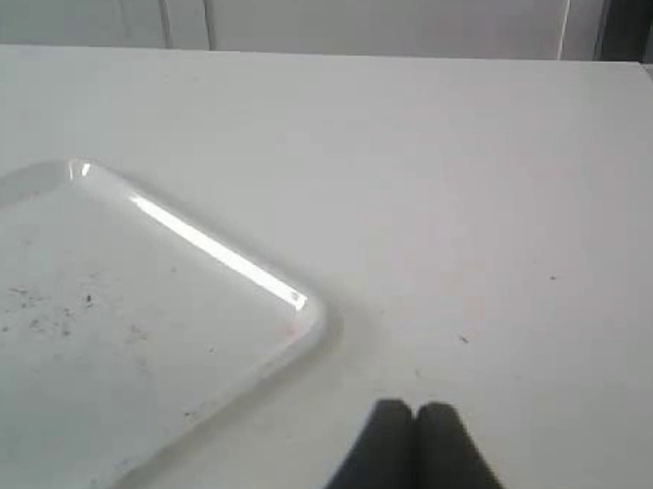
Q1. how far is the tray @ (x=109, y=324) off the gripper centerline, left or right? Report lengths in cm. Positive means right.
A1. -15.1

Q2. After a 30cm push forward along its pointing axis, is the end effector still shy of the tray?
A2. no

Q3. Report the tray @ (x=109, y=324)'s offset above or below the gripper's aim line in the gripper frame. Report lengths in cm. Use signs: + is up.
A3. -8.5

